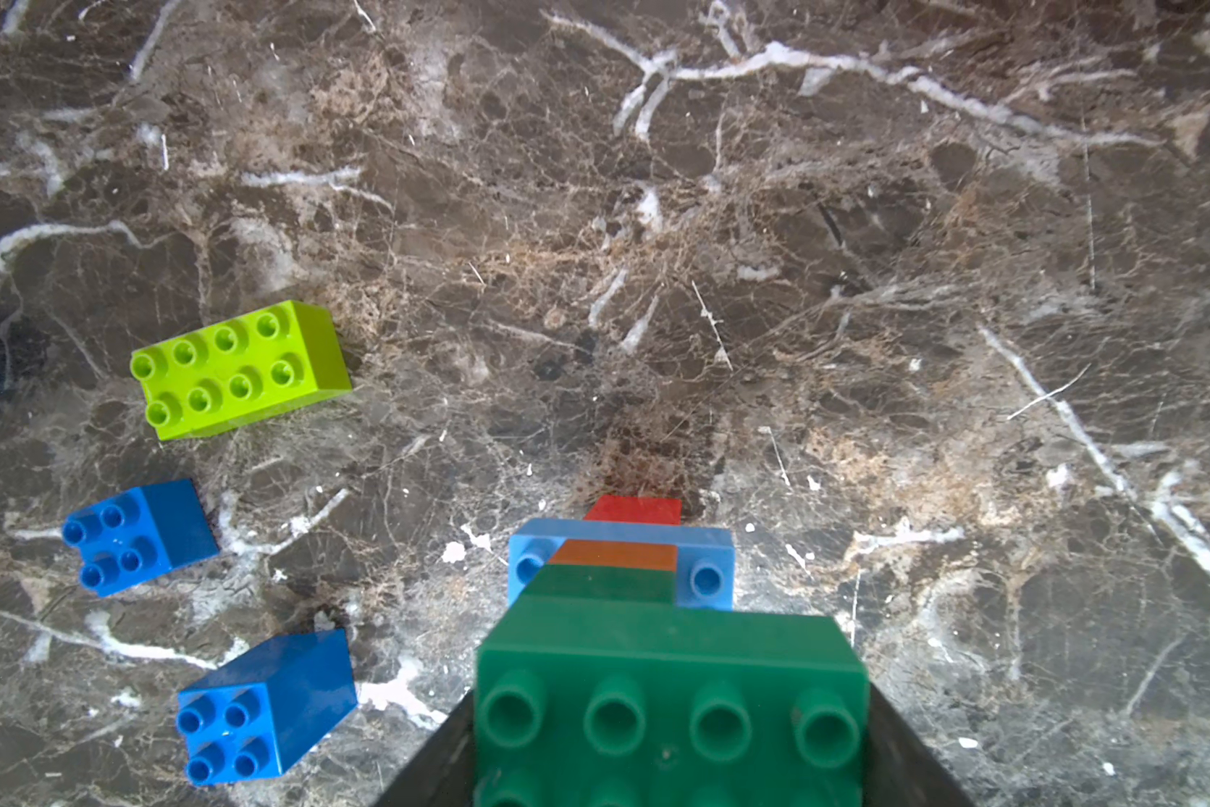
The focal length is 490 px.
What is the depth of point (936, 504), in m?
0.190
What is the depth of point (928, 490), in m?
0.190
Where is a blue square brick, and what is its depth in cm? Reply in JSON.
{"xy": [263, 708], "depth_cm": 16.5}
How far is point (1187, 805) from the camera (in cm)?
19.5
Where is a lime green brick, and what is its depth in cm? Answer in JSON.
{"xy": [245, 369], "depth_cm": 17.6}
